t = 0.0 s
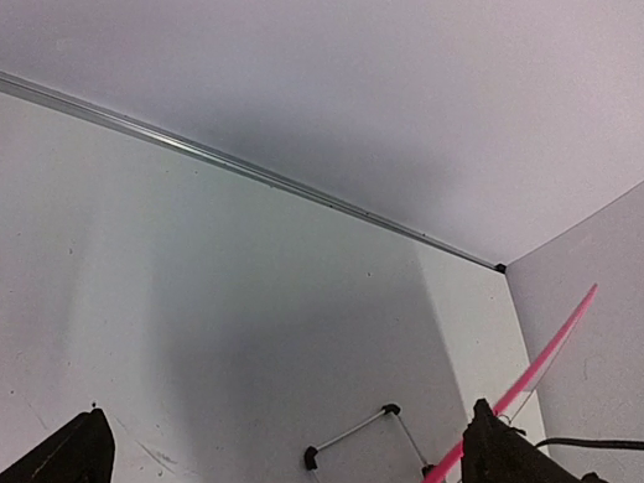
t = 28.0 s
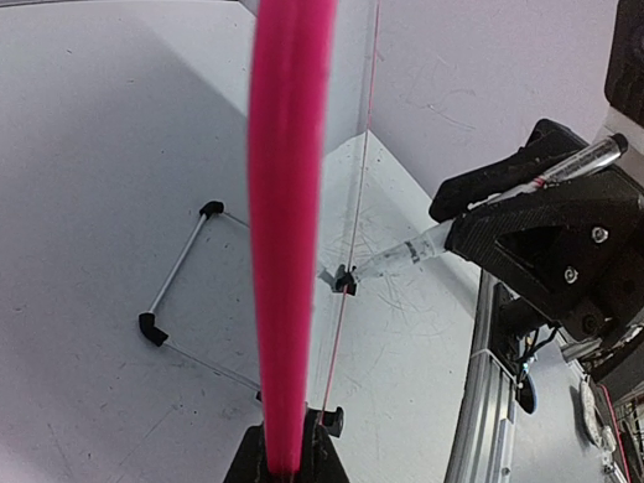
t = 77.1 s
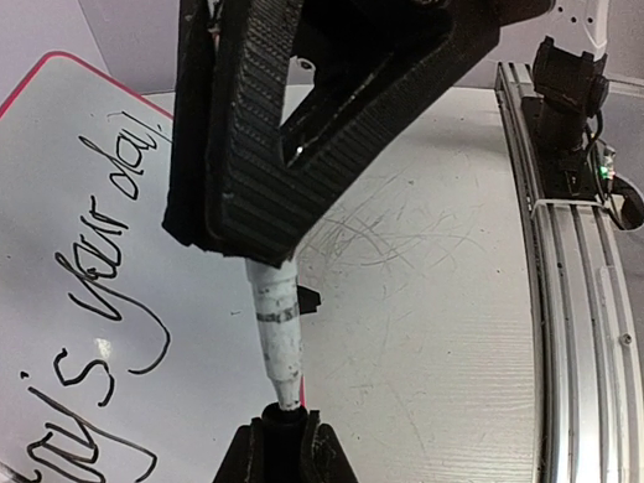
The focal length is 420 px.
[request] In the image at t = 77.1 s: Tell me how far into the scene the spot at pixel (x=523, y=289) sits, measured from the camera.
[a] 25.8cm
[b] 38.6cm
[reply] b
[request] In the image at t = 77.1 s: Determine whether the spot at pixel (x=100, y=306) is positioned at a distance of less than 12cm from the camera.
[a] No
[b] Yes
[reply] a
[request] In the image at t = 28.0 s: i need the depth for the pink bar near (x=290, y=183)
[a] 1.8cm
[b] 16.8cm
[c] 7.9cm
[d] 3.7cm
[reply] d
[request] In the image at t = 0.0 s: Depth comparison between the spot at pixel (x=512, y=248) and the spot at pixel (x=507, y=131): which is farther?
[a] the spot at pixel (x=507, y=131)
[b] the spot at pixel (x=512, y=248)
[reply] b
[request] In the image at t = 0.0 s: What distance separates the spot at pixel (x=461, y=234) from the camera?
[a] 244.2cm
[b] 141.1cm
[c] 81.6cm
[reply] c
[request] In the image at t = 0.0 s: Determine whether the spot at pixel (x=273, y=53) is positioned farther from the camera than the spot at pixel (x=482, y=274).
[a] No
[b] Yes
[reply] a
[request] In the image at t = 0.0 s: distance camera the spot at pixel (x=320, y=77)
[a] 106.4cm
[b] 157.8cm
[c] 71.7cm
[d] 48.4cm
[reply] d
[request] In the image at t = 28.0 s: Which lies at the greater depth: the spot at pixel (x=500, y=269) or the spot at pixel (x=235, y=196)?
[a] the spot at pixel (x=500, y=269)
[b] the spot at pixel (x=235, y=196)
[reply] b
